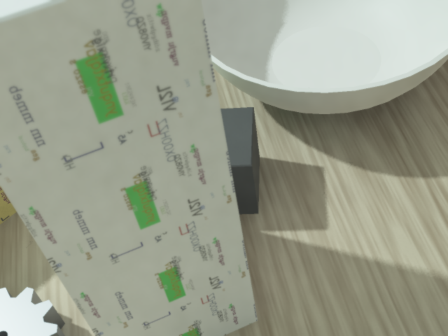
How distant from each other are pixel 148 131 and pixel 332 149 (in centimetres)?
19.9

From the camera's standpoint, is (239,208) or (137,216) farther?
(239,208)

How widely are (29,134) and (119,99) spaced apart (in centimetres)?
2.6

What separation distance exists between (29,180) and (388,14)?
1.020 ft

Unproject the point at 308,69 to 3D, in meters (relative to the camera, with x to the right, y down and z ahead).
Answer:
(0.055, -0.064, 0.409)

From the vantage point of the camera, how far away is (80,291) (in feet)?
0.760

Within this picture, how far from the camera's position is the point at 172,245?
9.21 inches

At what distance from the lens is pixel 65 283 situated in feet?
0.737

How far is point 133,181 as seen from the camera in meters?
0.202

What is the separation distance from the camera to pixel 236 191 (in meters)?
0.330

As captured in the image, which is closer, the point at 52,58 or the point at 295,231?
the point at 52,58

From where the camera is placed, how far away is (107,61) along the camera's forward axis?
6.53 inches

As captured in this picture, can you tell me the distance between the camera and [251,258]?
32.7cm

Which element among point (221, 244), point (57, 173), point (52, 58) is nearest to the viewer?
point (52, 58)

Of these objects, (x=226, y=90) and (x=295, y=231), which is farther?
(x=226, y=90)

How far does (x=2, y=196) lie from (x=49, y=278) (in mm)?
56

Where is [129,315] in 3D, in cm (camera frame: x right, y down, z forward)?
(-3.9, 6.0, 25.6)

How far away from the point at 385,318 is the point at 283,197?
0.087 m

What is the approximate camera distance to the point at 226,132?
0.329 meters

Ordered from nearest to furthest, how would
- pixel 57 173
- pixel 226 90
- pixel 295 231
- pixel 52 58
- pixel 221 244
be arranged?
1. pixel 52 58
2. pixel 57 173
3. pixel 221 244
4. pixel 295 231
5. pixel 226 90

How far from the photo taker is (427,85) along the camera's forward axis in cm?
39.3

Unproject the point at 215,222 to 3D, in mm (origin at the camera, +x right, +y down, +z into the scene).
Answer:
(-3, 21, 234)

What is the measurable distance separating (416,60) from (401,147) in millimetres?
62
